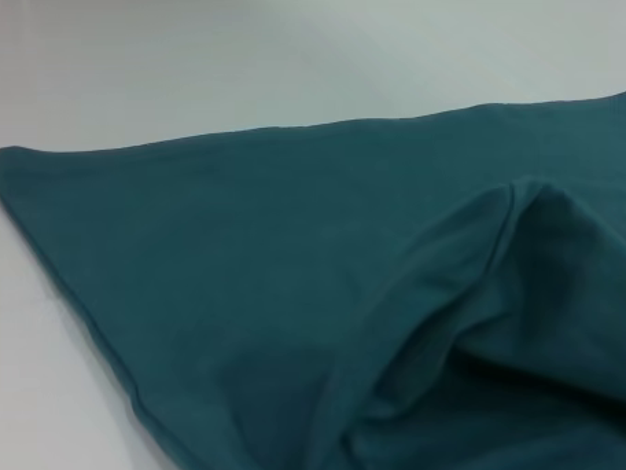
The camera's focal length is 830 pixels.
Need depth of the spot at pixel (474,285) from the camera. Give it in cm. It's 28.8 centimetres away.
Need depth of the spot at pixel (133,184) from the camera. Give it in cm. It's 47.1 centimetres away.
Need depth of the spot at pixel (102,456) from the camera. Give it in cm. It's 28.7 centimetres away.
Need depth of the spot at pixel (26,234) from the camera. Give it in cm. It's 41.5 centimetres away.
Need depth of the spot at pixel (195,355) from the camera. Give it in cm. It's 33.5 centimetres away.
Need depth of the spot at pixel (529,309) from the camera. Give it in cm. It's 30.3 centimetres away.
